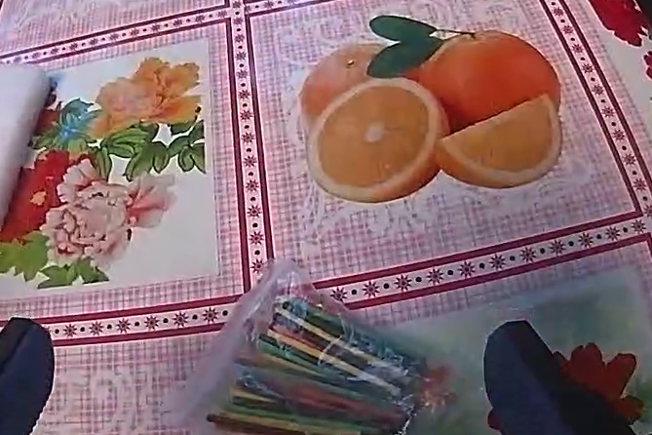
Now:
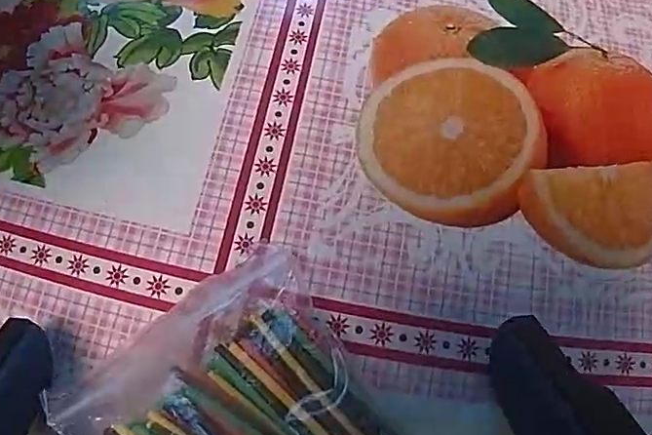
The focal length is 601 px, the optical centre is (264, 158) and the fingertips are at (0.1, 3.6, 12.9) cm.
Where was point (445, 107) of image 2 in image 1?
[365, 120]
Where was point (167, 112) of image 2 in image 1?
[176, 200]
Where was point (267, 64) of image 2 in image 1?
[231, 143]
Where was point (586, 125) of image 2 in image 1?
[472, 93]
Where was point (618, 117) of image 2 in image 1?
[496, 78]
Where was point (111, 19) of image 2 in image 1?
[110, 148]
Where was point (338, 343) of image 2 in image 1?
[341, 306]
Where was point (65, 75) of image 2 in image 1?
[93, 199]
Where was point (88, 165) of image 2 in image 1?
[133, 254]
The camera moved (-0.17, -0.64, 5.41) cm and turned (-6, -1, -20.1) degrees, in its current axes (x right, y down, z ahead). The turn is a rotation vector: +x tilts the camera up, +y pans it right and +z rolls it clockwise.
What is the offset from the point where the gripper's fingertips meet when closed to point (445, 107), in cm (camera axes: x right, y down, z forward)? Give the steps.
In image 1: (365, 120)
Lens distortion: too large to triangulate
Depth ≈ 14.1 cm
Right of the camera ≈ 4.4 cm
Down from the camera ≈ -1.2 cm
Offset = (right, down, depth) − fingertips = (4.4, -1.2, 14.1) − (0.1, 3.6, 12.9) = (4.3, -4.8, 1.2) cm
Would the fingertips close on that exact spot? no
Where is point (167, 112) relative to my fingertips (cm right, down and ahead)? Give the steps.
In image 1: (176, 200)
Lens distortion: small
With the camera's turn undone = (176, 200) rotated by (6, 1, 20.1) degrees = (188, 107)
Shift in x = 188 − 167 = 21 px
Pixels from centre = 188 − 264 = -76 px
Depth = (focal length × move right − pixels from centre × move ahead) / shift = (601 × (-0.17) − (-76) × 5.41) / 21 = (-102.17 − (-411.16)) / 21 = 308.99 / 21 = 14.7 cm
Right of the camera = (x − centre x) × depth / focal length = (167 − 264) × 14.7 / 601 = -2.4 cm
Down from the camera = (y − centre y) × depth / focal length = (112 − 158) × 14.7 / 601 = -1.1 cm
Offset = (right, down, depth) − fingertips = (-2.4, -1.1, 14.7) − (0.1, 3.6, 12.9) = (-2.5, -4.7, 1.8) cm
Would the fingertips close on that exact spot? no
